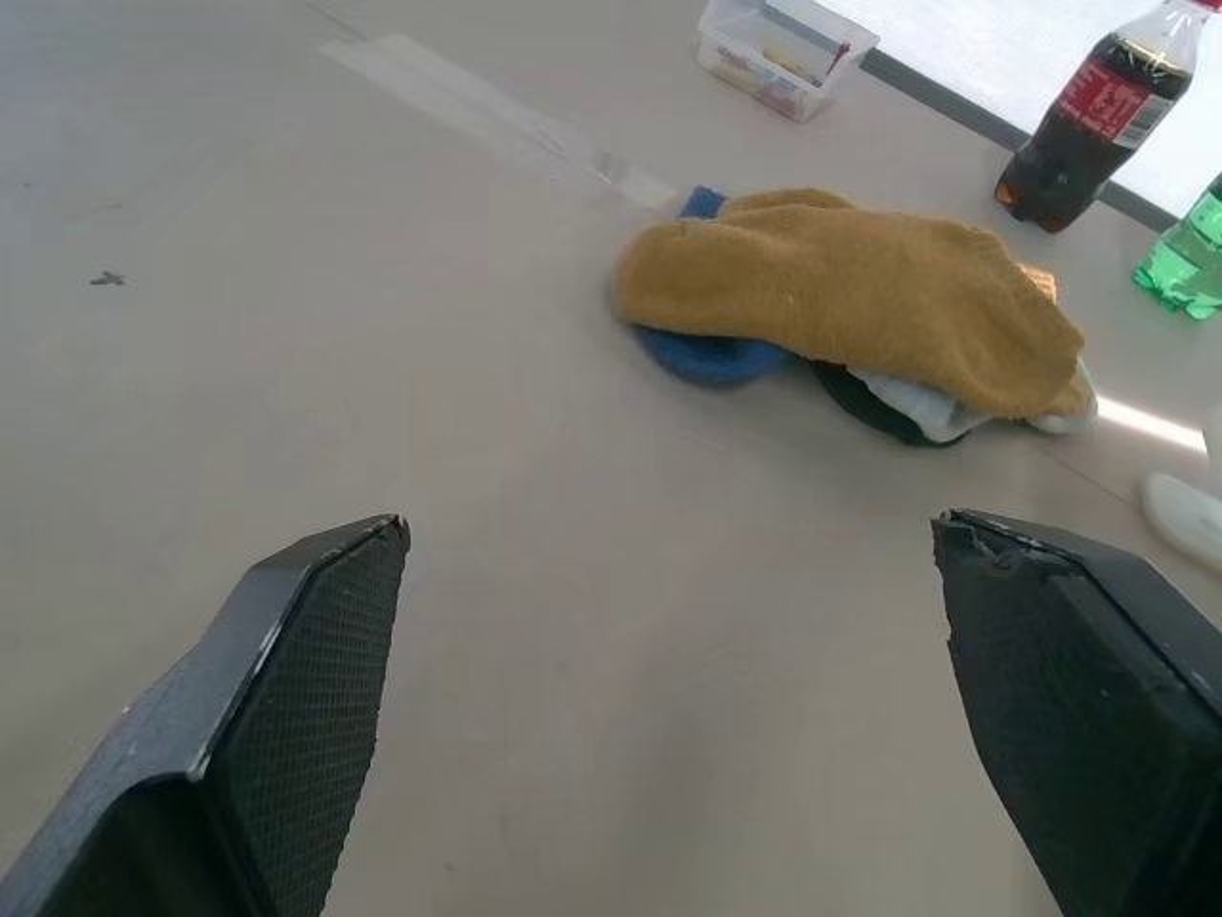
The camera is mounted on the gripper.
The physical length of the mustard yellow sock @ (862, 289) comes to roughly 6.9 inches.
The distance from the mustard yellow sock @ (862, 289) to the blue sock @ (703, 352) is 2.5 inches.
